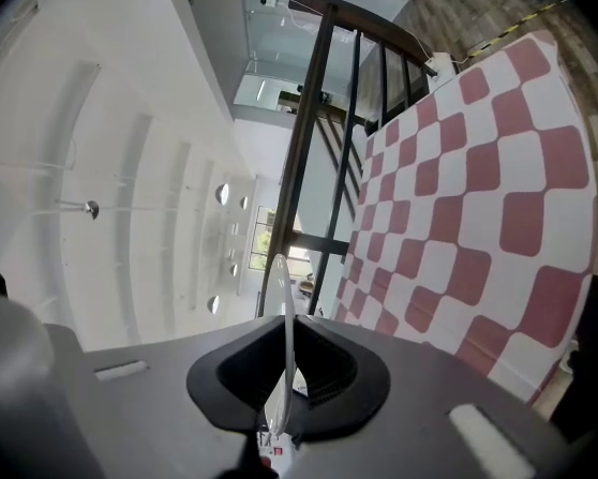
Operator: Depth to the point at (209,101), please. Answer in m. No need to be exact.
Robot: ~1.7m
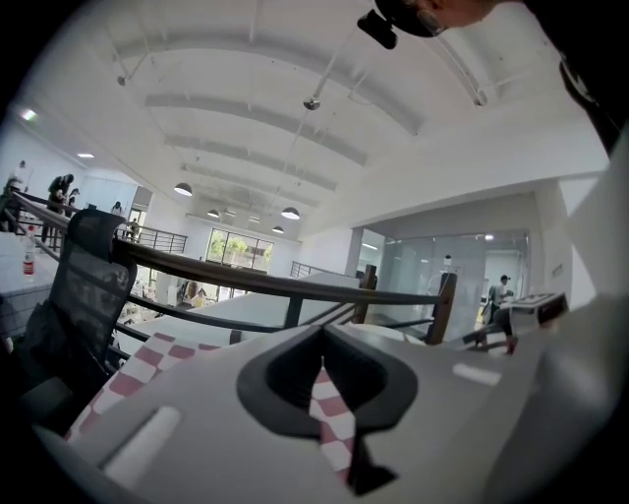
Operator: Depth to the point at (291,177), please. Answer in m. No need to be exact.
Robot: ~4.0m
